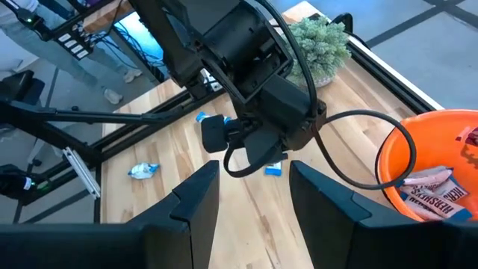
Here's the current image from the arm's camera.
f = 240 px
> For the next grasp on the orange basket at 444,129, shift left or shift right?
Right.
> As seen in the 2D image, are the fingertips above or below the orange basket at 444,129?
Below.
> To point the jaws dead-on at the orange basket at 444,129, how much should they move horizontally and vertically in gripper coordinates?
Right: 267 millimeters, then down: 53 millimeters.
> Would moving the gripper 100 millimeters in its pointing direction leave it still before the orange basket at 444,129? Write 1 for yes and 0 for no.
1
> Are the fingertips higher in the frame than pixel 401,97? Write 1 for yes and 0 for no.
0.
